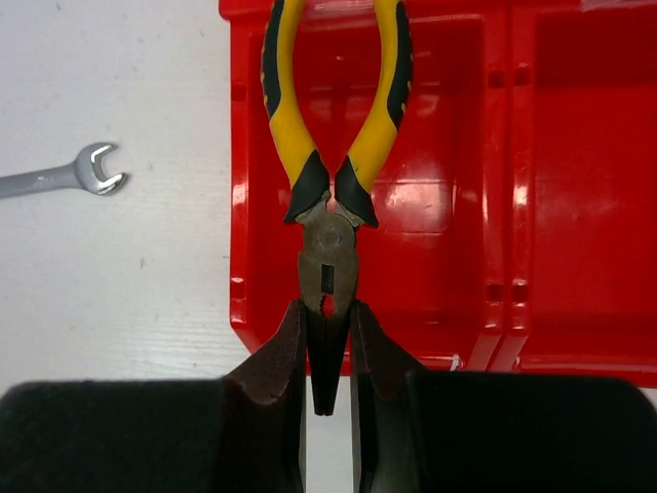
How far into the scene is the red bin at (437, 133), counting from the camera? Tell me briefly.
Answer: 24.0 cm.
What's the z-distance of point (486, 157) from the camera? Tell me briefly.
Answer: I'd estimate 16.7 cm.
how much behind point (271, 266) is point (183, 215)
Tell me briefly.
Answer: Roughly 5.4 cm farther from the camera.
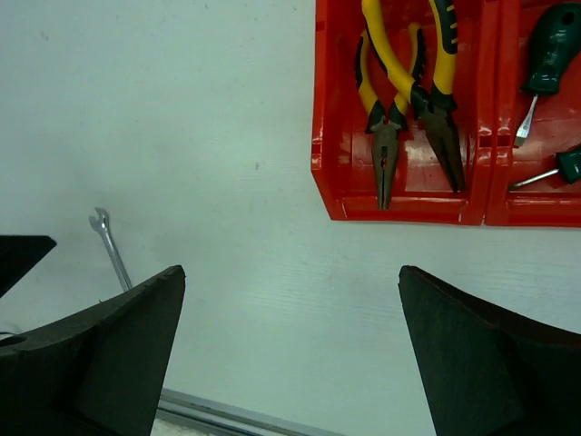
How far into the scene is the yellow-handled pliers at (399, 100), counting from the camera? Tell me briefly.
Answer: 28.2 cm.
What's the z-distance of point (400, 180) from the camera? Tell me briefly.
Answer: I'd estimate 30.7 cm.
how much behind point (426, 358) is point (170, 213)
Tell me briefly.
Answer: Roughly 29.5 cm farther from the camera.
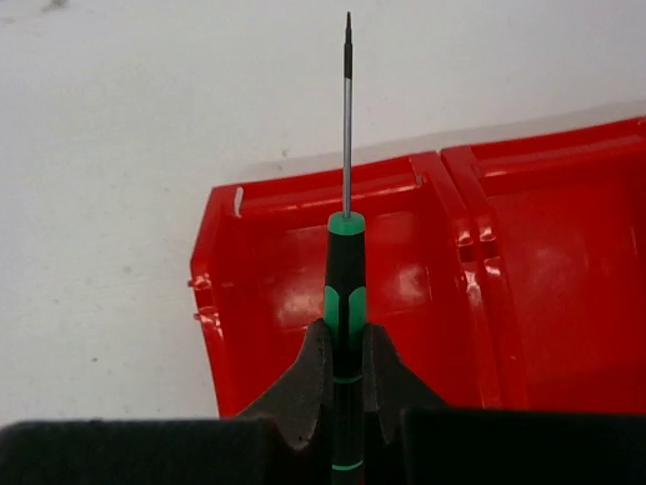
How far into the scene is the slim green screwdriver at (346, 295), counting from the camera? Tell me briefly.
Answer: 13.0 cm.
What's the z-distance of point (550, 18) from the camera? Tell me briefly.
Answer: I'd estimate 27.9 cm.
